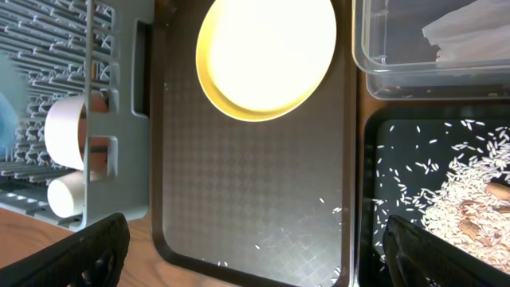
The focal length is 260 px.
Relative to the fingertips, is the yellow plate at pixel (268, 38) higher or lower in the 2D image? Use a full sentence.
The yellow plate at pixel (268, 38) is higher in the 2D image.
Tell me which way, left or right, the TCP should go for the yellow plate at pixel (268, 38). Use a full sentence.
The side of the gripper that the yellow plate at pixel (268, 38) is on is the right.
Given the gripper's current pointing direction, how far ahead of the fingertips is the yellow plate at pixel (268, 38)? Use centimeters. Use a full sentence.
Looking down the gripper's axis, the fingertips are behind the yellow plate at pixel (268, 38) by 27.9 centimeters.
